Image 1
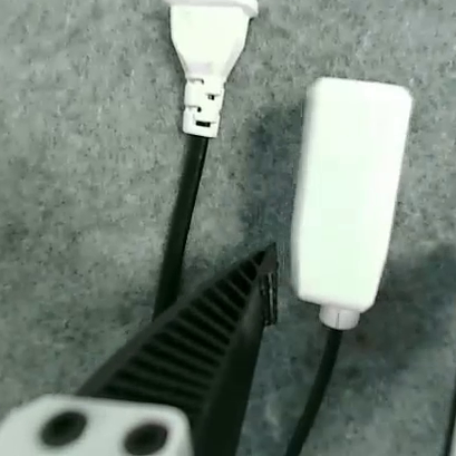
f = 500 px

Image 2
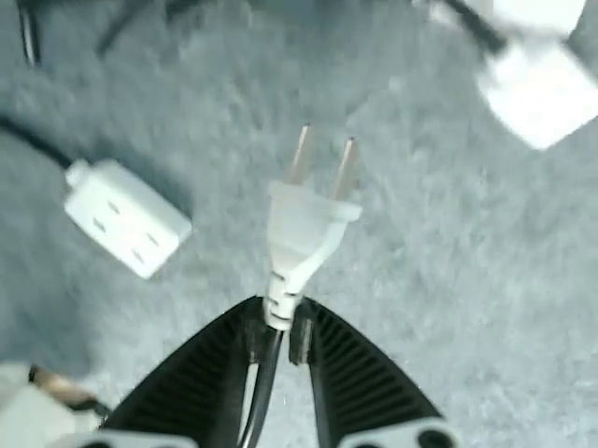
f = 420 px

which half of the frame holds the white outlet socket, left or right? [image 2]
Left.
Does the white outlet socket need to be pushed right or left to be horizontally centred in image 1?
Left.
